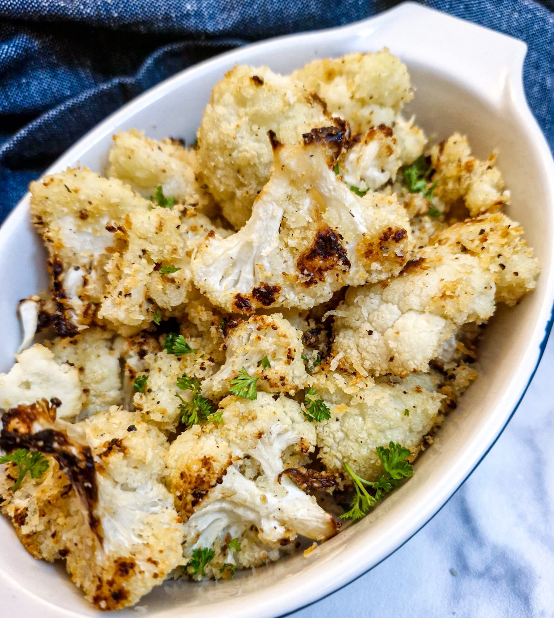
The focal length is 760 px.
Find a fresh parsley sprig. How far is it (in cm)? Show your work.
Position in the image: (382, 483)
Edges: (344, 518), (406, 448)
Apparent span = √((406 − 344)² + (518 − 448)²) = 94 px
Physical span ≈ 2.6 cm
Depth = focal length × physical span / apparent span = 760 × 2.6 / 94 = 21.0 cm
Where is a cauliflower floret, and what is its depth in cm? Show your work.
Position in the image: (304, 240)
Edges: (194, 279), (398, 205)
Apparent span = √((398 − 194)² + (279 − 205)²) = 217 px
Physical span ≈ 6.0 cm
Depth = focal length × physical span / apparent span = 760 × 6.0 / 217 = 21.0 cm
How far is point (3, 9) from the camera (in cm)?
27.5
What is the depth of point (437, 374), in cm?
22.9
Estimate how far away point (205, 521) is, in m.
0.20
